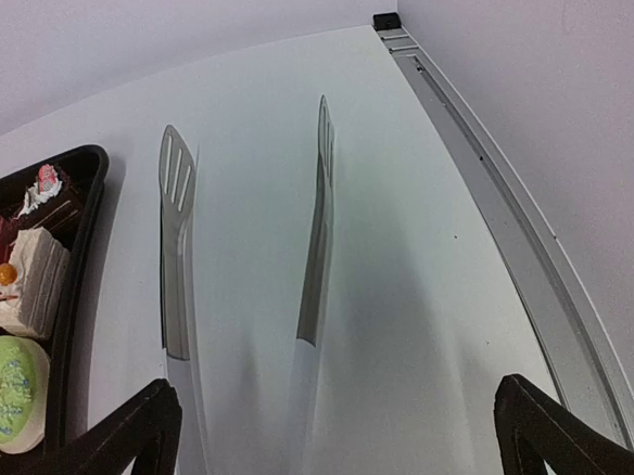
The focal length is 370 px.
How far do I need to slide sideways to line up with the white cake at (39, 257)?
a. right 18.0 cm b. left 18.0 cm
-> b.
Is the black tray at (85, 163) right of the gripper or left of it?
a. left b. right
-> a.
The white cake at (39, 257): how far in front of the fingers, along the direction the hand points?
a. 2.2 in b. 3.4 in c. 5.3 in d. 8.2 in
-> b.
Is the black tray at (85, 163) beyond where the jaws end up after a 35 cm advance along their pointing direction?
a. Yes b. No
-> b.
